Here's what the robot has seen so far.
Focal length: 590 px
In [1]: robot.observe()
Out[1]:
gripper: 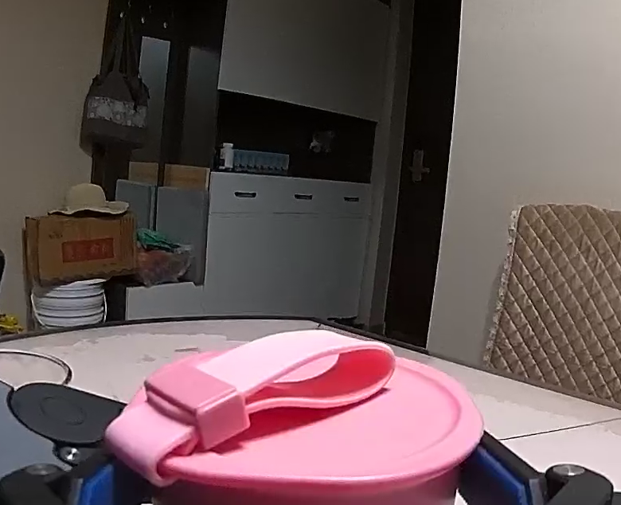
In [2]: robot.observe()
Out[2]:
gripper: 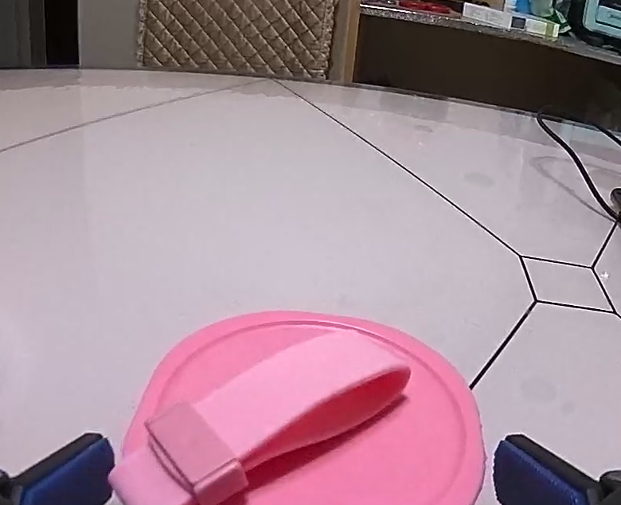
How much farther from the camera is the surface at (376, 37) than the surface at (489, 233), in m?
Around 0.82 m.
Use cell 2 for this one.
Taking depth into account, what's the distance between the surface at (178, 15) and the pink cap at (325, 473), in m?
Around 1.21 m.
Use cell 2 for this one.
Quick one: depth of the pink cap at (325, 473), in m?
Around 0.13 m.
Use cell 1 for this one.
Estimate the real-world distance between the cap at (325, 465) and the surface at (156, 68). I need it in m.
Around 2.64 m.
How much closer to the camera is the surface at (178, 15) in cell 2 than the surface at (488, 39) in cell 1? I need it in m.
0.27 m.
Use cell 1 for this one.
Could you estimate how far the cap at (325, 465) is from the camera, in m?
Around 0.11 m.
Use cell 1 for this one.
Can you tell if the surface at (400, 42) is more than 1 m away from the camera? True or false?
True.
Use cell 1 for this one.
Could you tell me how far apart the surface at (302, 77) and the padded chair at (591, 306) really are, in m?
Around 2.01 m.
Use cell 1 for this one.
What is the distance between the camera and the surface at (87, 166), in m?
Around 2.40 m.
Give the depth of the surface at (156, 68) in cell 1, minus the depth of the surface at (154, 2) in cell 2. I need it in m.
1.35 m.
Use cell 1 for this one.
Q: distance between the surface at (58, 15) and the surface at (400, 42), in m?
Around 1.87 m.
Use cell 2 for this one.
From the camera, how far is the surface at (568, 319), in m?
Around 0.25 m.
